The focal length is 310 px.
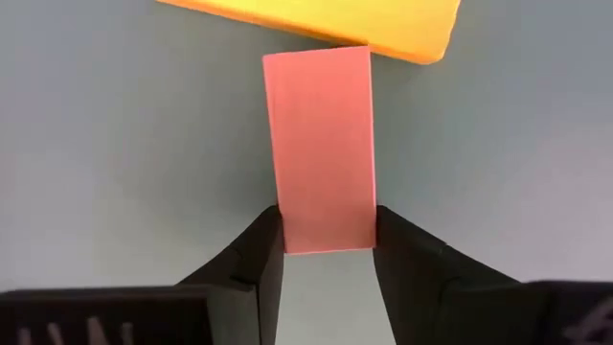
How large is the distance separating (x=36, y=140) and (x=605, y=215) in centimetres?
20.1

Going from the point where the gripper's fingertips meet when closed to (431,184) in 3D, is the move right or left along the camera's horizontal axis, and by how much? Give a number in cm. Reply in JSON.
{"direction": "right", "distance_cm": 3.3}

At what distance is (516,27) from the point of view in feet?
0.316

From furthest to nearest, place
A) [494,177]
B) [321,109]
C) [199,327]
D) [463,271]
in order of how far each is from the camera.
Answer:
[494,177] → [321,109] → [463,271] → [199,327]

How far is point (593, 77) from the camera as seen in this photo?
0.100 metres

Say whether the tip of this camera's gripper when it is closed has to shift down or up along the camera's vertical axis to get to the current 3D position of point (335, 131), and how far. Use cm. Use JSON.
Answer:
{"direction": "up", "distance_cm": 3.0}

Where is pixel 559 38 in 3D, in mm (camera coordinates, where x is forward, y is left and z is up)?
(97, -80, 42)

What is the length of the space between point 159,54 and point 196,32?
0.046ft

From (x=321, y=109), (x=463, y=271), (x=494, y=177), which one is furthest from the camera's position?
(x=494, y=177)

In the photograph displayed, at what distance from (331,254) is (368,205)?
0.030 meters

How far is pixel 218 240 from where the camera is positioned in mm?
113

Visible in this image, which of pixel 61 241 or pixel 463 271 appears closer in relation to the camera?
pixel 463 271

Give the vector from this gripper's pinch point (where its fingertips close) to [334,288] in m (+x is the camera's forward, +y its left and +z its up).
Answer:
(0.008, -0.001, -0.026)

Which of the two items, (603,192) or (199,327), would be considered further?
(603,192)

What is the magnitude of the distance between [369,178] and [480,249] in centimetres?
5.7

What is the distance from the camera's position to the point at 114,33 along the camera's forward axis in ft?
0.318

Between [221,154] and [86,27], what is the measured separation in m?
0.057

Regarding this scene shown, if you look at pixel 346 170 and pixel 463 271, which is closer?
pixel 463 271

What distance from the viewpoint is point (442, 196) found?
0.109 m

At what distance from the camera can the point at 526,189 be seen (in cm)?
10.8

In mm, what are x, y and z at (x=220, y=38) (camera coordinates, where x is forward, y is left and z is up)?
(97, 26, 42)

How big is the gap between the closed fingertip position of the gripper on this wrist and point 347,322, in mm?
42

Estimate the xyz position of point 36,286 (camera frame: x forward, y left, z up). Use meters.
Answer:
(0.117, 0.102, -0.044)

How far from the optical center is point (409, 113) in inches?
4.03

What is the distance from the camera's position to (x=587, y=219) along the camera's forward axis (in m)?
0.111

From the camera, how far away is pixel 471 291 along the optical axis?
0.056 m

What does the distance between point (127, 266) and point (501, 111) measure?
0.143 metres
